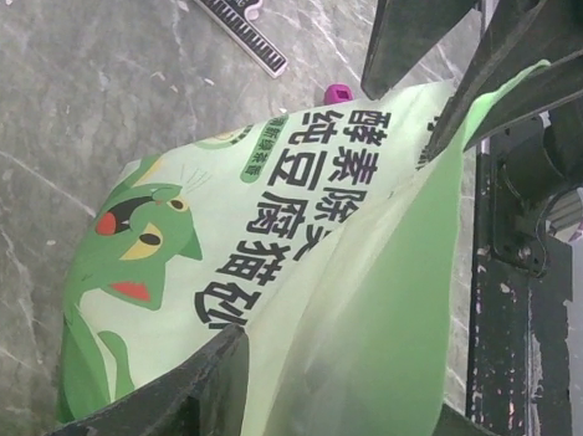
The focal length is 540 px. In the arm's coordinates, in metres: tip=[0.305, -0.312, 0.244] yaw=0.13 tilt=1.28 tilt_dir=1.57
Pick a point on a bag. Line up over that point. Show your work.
Bag: pixel (277, 230)
Going straight down, the gripper lands at: (162, 416)
Error right in the picture ≈ 0.023 m
Error up in the picture ≈ 0.074 m
Picture right, in the arm's axes = (cos(yaw), sin(yaw)) = (cos(0.13), sin(0.13)) = (0.992, 0.130)
Picture up, in the arm's axes = (-sin(yaw), cos(yaw)) = (-0.130, 0.992)
Move = error right × picture right + error up × picture up = 0.023 × (0.992, 0.130) + 0.074 × (-0.130, 0.992) = (0.013, 0.076) m
Goal = tip + move = (0.305, -0.312) + (0.013, 0.076) = (0.318, -0.236) m
Length of the move = √(0.013² + 0.076²) = 0.077 m
Lined up already (within 0.02 m)? 0.077 ≥ 0.02, so no
